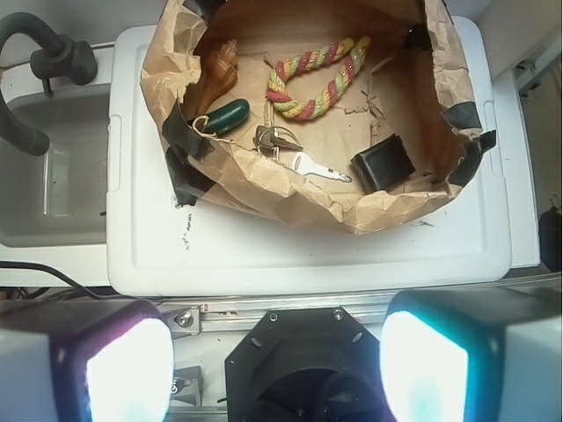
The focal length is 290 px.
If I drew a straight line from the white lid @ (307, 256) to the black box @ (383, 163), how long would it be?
Approximately 11.5 centimetres.
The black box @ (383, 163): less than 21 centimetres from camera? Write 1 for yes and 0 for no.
0
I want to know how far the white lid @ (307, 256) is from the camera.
Approximately 29.0 centimetres.
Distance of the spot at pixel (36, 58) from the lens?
Approximately 26.9 centimetres.
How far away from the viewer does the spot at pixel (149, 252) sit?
Approximately 28.9 centimetres.
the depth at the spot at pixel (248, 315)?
Approximately 28.6 centimetres.
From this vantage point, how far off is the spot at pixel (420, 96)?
Approximately 30.1 centimetres.
